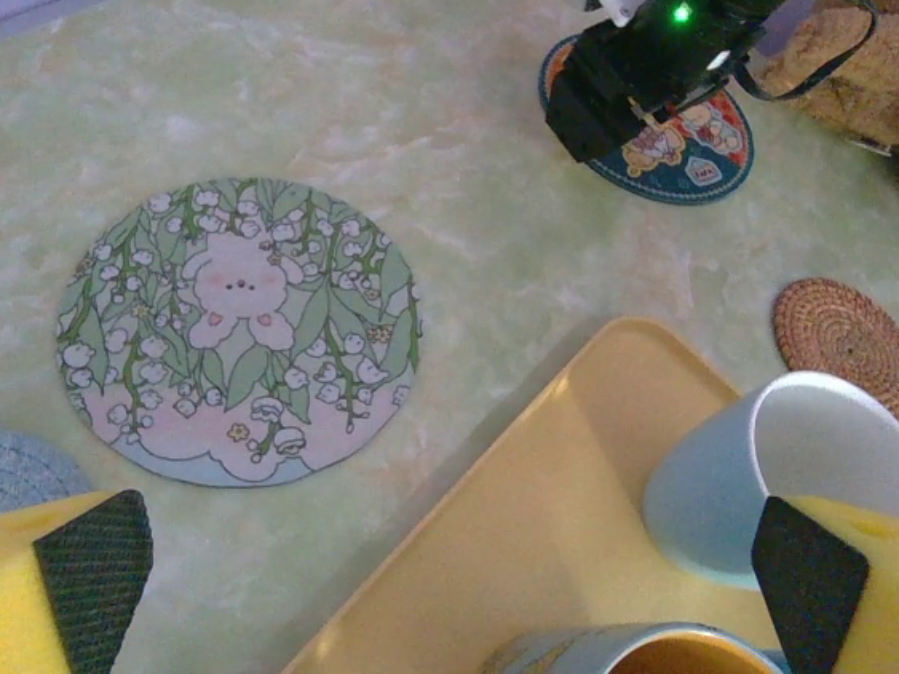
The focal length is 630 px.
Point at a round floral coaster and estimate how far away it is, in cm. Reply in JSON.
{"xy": [238, 331], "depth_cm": 32.2}
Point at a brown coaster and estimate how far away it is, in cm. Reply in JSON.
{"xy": [834, 331], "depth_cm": 41.9}
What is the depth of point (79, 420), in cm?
28.4
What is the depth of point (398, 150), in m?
0.410
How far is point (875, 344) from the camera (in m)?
0.422
